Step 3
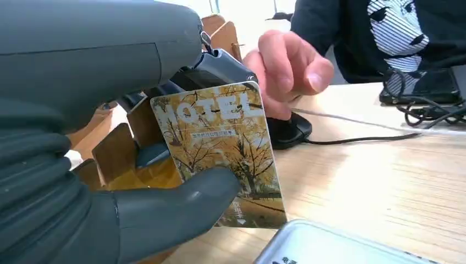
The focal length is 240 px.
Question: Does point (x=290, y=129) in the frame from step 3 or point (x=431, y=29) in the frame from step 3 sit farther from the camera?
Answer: Point (x=431, y=29) in the frame from step 3

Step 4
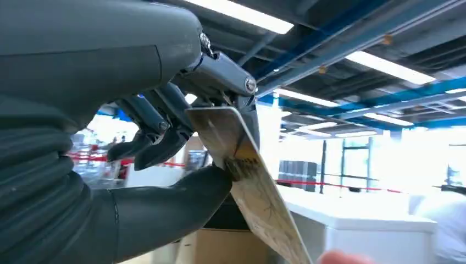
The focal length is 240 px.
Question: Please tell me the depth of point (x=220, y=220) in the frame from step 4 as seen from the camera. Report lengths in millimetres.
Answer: 675 millimetres

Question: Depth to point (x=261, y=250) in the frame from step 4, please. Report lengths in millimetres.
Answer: 708 millimetres

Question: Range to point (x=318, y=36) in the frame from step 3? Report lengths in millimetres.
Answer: 523 millimetres

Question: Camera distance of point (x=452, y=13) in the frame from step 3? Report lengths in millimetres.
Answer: 486 millimetres

